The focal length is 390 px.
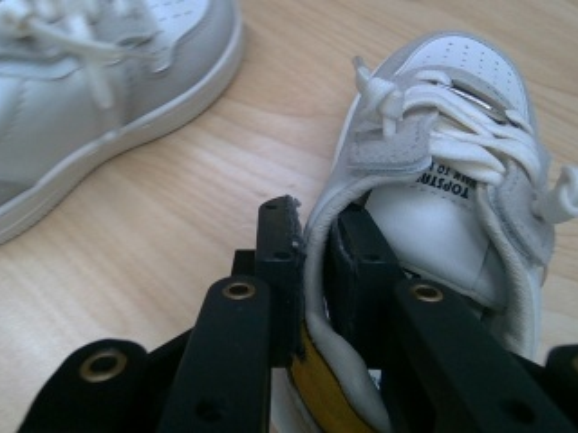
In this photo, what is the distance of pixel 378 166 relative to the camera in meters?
0.090

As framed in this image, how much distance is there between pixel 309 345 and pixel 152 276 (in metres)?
0.092

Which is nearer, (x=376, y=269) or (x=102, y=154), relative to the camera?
(x=376, y=269)

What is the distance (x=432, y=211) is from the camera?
0.098 meters

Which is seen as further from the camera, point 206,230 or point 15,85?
point 206,230

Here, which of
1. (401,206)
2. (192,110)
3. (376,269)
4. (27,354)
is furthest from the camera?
(192,110)

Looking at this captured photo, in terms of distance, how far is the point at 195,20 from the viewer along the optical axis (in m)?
0.158

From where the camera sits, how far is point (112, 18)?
0.435ft

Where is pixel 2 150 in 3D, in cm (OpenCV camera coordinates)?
(-9.1, -2.1, 12.1)

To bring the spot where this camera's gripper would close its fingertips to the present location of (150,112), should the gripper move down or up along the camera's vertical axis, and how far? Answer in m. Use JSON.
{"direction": "up", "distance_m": 0.049}

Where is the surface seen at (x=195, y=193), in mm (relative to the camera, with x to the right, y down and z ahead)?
(-41, -10, 171)

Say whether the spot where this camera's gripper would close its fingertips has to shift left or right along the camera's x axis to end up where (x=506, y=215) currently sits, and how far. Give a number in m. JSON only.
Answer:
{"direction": "right", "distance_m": 0.043}

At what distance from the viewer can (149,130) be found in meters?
0.167

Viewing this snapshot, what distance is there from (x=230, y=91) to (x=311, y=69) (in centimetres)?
4.3

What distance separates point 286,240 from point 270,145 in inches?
4.09

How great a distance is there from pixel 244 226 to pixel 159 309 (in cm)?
4.8

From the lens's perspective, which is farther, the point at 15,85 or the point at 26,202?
the point at 26,202

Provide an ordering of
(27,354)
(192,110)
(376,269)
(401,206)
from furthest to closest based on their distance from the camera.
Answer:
(192,110), (27,354), (401,206), (376,269)

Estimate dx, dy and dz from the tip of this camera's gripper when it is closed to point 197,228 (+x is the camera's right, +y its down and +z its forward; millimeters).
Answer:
(-44, -1, 53)

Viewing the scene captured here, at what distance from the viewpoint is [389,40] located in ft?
0.688

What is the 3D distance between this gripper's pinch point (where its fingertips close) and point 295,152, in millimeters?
78

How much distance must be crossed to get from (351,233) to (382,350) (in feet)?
0.083

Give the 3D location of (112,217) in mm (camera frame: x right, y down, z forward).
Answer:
(-75, 0, 165)

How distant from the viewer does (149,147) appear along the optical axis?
0.583 ft

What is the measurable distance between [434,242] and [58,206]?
0.150m

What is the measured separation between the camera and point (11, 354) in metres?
0.143

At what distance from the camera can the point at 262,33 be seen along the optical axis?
0.206 m
